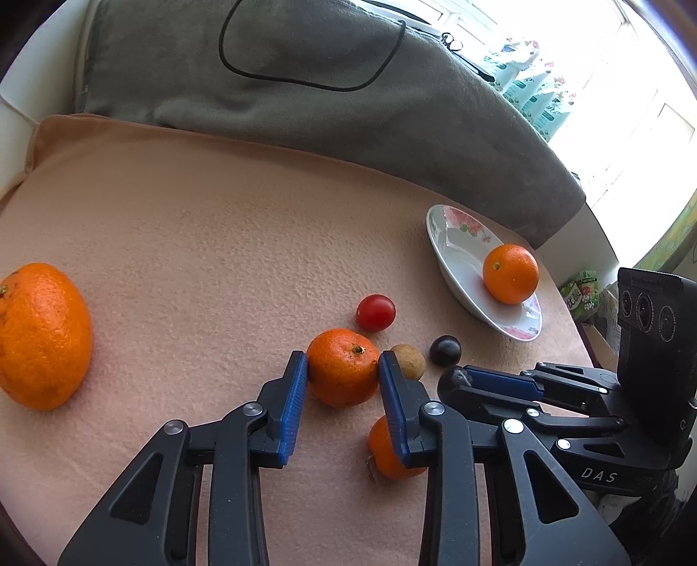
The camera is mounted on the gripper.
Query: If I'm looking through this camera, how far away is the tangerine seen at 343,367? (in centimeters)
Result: That's 11.4 cm.
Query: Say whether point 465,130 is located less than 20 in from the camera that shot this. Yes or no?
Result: Yes
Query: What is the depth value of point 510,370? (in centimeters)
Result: Approximately 21.2 cm.
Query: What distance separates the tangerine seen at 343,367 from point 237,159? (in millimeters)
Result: That's roughly 222 mm.
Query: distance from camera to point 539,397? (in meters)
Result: It's about 0.121 m away.
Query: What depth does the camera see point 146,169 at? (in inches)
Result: Around 6.8 in.
